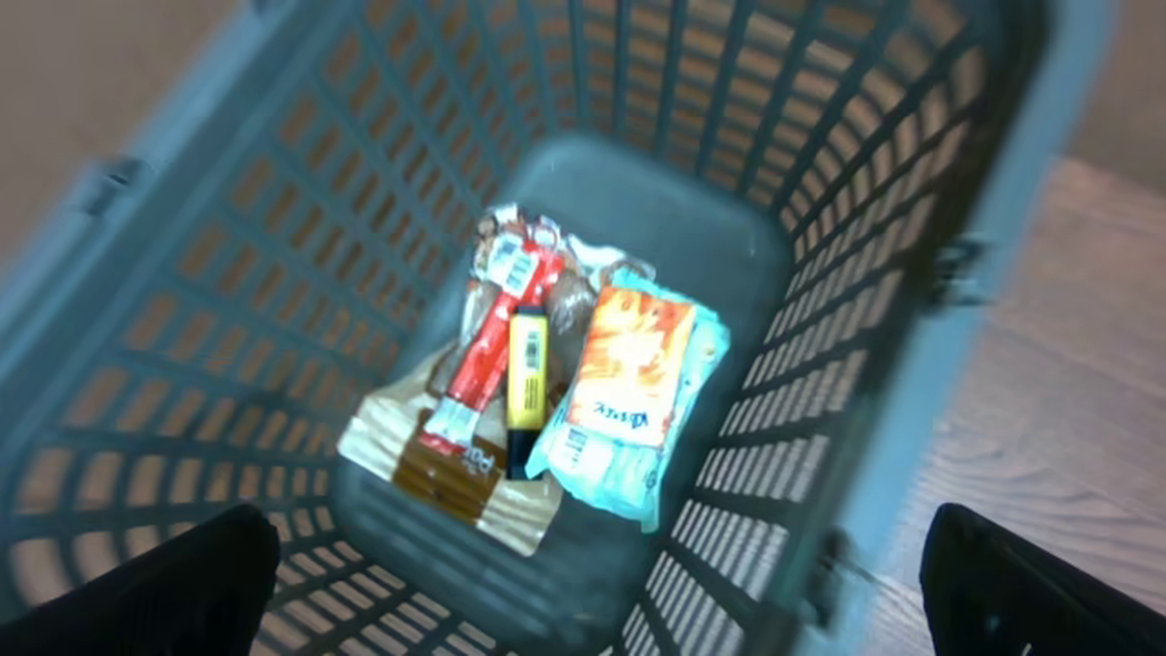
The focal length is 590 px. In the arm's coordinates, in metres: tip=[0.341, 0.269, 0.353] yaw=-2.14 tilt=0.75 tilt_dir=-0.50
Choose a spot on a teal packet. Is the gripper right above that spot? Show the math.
Teal packet: pixel (609, 472)
Spot straight below the gripper: (610, 517)
Offset right in the picture ≈ 0.002 m
Offset up in the picture ≈ 0.023 m
Picture right, in the arm's axes = (cos(yaw), sin(yaw)) = (cos(-2.14), sin(-2.14)) = (-0.539, -0.842)
Picture up, in the arm's axes = (-sin(yaw), cos(yaw)) = (0.842, -0.539)
Move = offset right × picture right + offset up × picture up = 0.002 × (-0.539, -0.842) + 0.023 × (0.842, -0.539) = (0.018, -0.014) m
New position = tip + move = (0.341, 0.269) + (0.018, -0.014) = (0.359, 0.255) m
Distance to move = √(0.018² + (-0.014)²) = 0.023 m
Lined up (within 0.02 m)? 0.023 ≥ 0.02, so no
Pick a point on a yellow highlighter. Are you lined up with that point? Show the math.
Yellow highlighter: pixel (529, 325)
Spot straight below the gripper: (610, 517)
Offset right in the picture ≈ -0.053 m
Offset up in the picture ≈ 0.122 m
Picture right, in the arm's axes = (cos(yaw), sin(yaw)) = (cos(-2.14), sin(-2.14)) = (-0.539, -0.842)
Picture up, in the arm's axes = (-sin(yaw), cos(yaw)) = (0.842, -0.539)
Move = offset right × picture right + offset up × picture up = -0.053 × (-0.539, -0.842) + 0.122 × (0.842, -0.539) = (0.131, -0.021) m
New position = tip + move = (0.341, 0.269) + (0.131, -0.021) = (0.472, 0.248) m
Distance to move = √(0.131² + (-0.021)²) = 0.133 m
Lined up (within 0.02 m)? 0.133 ≥ 0.02, so no
